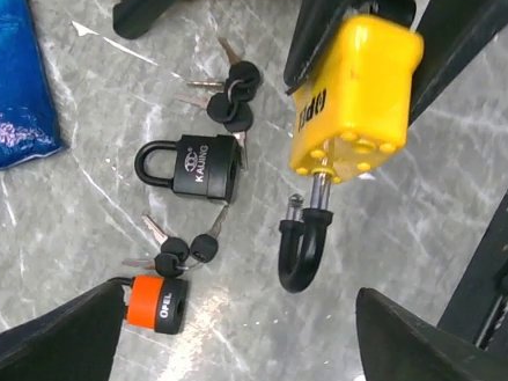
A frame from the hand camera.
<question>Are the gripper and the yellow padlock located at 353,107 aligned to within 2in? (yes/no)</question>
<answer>No</answer>
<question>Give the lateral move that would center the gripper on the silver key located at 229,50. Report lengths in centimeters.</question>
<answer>Left by 2.5cm</answer>
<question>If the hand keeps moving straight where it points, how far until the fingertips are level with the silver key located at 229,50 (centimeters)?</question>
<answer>32.6cm</answer>
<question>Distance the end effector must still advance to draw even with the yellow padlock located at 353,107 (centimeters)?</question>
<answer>2.7cm</answer>
